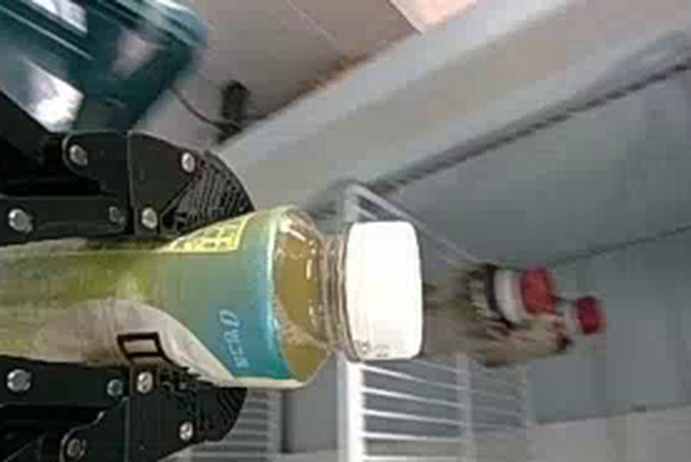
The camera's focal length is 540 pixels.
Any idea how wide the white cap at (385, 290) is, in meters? ~0.021 m
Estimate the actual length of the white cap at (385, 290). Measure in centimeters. ~3.7 cm
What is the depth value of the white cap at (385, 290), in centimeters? ~14.2 cm
